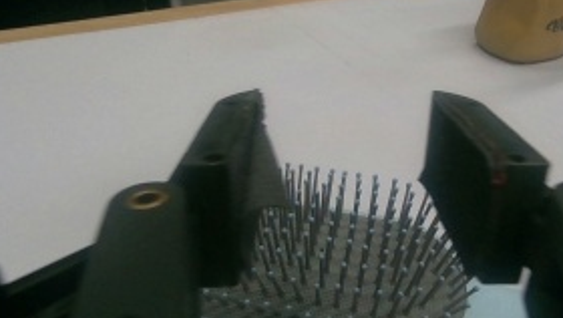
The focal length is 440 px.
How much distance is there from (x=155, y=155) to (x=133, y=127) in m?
0.04

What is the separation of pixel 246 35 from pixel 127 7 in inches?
55.27

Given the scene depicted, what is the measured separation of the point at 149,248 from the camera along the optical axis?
0.07 metres

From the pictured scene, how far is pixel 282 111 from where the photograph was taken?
286 millimetres

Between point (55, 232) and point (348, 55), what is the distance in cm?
24.9

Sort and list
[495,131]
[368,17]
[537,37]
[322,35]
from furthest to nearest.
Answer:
1. [368,17]
2. [322,35]
3. [537,37]
4. [495,131]

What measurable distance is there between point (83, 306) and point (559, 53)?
0.40 metres

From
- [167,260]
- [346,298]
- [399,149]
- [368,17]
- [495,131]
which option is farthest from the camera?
[368,17]

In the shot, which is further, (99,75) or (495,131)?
(99,75)

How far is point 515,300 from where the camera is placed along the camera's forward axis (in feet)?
0.54

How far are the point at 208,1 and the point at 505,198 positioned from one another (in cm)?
179.1

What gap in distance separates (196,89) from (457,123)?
0.24 m

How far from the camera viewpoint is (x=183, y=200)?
7.9 cm

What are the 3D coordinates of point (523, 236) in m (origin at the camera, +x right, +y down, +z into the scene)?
(0.046, 0.015, 0.079)

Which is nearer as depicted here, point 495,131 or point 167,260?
point 167,260

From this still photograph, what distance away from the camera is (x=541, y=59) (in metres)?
0.34

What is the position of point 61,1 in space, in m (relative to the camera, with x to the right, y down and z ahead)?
(-0.714, -0.517, 1.494)

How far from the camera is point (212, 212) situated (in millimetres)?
83

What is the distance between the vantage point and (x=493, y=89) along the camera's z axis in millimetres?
308

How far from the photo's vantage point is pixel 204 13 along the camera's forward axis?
17.57 inches

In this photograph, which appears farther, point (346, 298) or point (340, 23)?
point (340, 23)

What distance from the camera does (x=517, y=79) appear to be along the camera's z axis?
322 millimetres

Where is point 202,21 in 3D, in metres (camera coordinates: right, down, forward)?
(-0.074, -0.131, 0.424)
